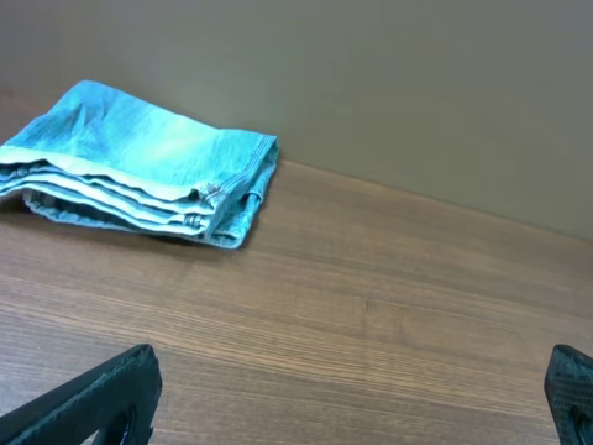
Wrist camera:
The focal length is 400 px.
(1) Would a 20 centimeters advance of the TCP along its approach vector fall short of the denim located at (173,160)? Reply YES or NO.
Solution: YES.
(2) Is the denim located at (173,160) to your left, gripper-wise? Reply YES or NO.
Solution: YES.
